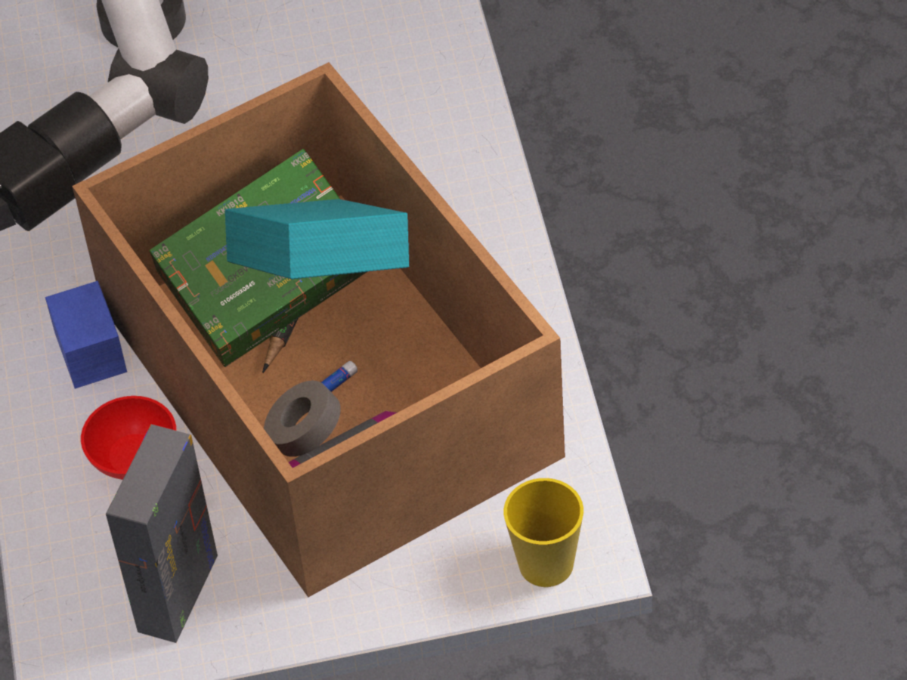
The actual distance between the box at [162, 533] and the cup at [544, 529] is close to 0.34 m.
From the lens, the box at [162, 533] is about 2.25 m away.
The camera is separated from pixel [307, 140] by 2.56 m.
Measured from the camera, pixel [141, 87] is 2.58 m away.
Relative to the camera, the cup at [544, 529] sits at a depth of 2.38 m.
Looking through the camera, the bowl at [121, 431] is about 2.48 m away.
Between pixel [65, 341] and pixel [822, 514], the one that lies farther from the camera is pixel [822, 514].
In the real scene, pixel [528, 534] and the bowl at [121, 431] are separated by 0.38 m, point to point.
